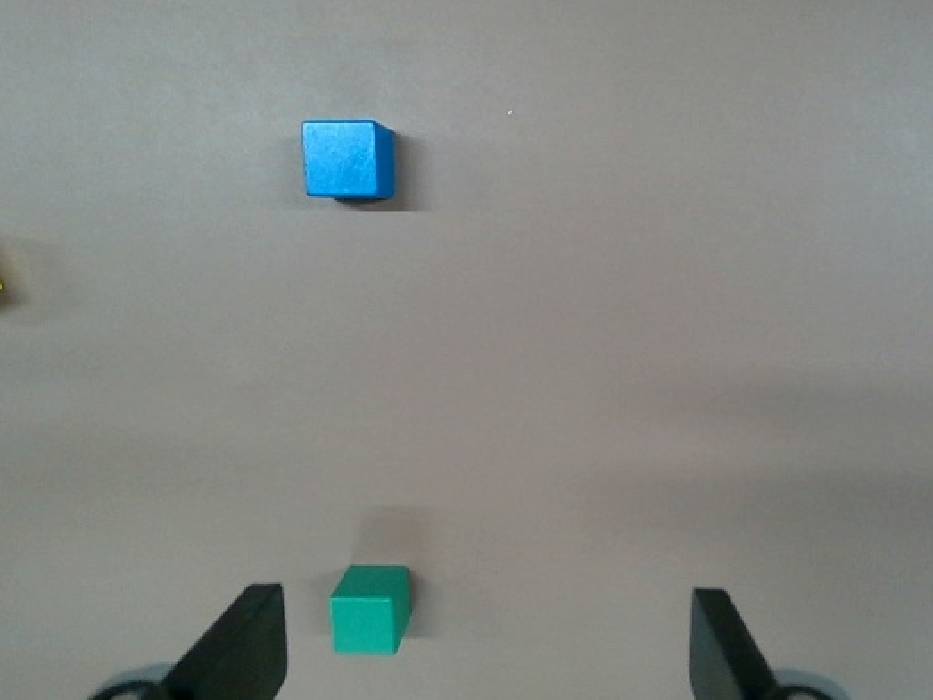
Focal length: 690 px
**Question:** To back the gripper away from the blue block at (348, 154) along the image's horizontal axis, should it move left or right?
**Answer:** right

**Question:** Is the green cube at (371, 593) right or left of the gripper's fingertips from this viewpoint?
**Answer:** left

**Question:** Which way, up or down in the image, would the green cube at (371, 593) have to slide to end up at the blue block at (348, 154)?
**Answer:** up

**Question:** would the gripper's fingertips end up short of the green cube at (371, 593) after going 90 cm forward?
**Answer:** no

